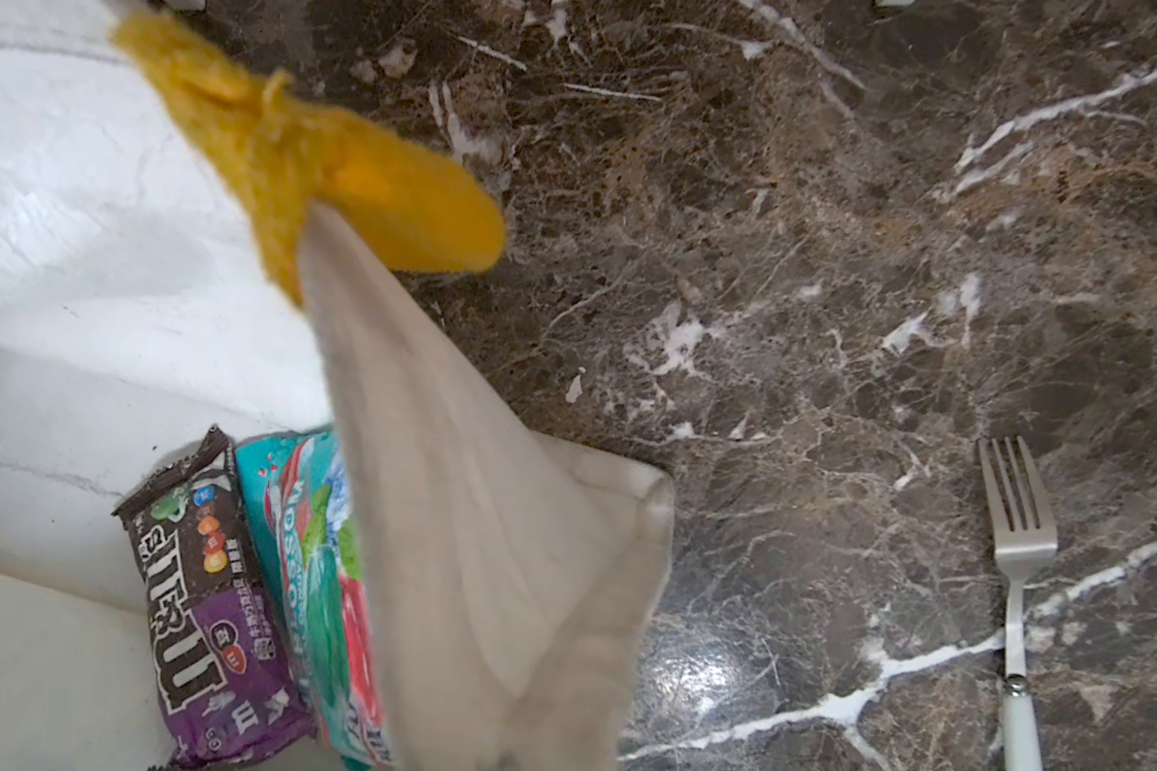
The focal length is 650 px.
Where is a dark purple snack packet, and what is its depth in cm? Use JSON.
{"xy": [233, 710], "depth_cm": 24.3}
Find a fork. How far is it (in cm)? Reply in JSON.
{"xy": [1016, 491], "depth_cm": 26.2}
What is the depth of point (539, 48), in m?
0.269
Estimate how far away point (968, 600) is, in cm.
27.4
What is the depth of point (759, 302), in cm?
27.1
